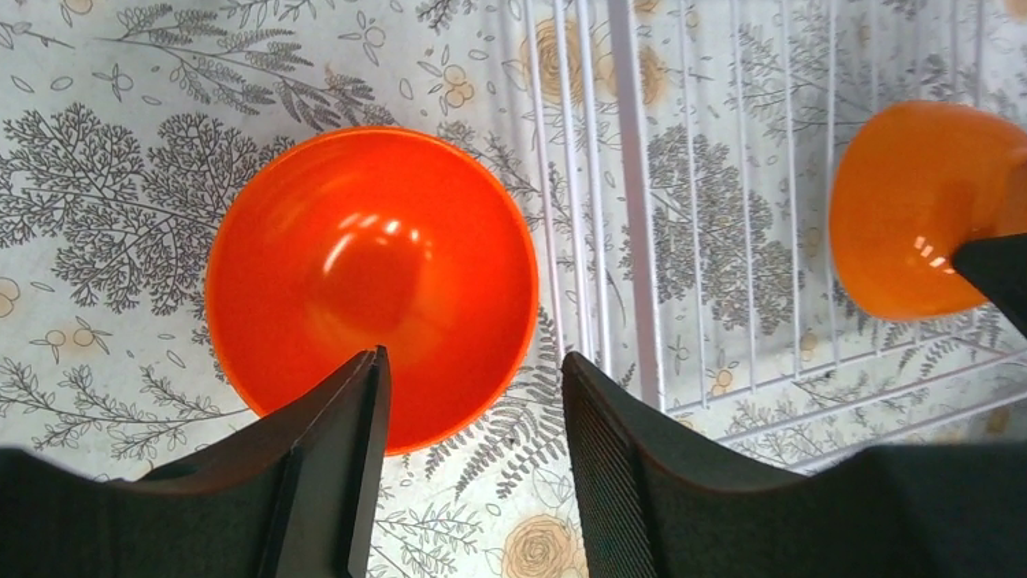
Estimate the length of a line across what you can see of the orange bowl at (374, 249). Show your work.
Real size ≈ 11.1 cm
Opposite edges: (218, 237), (531, 331)
Apparent size = √((531 - 218)² + (331 - 237)²) = 327 px
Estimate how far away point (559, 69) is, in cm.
27.2
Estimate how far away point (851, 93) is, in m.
0.328
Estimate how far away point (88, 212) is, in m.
0.218
